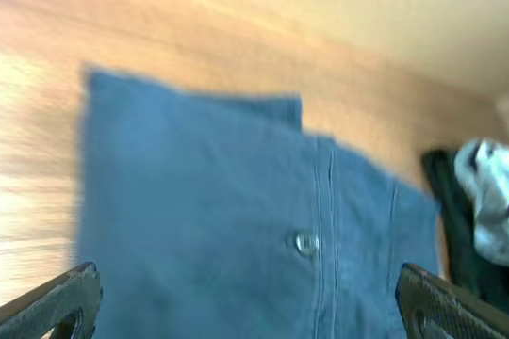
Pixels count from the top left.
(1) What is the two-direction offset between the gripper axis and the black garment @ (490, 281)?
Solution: 29.7 centimetres right, 21.6 centimetres down
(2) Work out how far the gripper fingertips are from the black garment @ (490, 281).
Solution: 42.1 centimetres
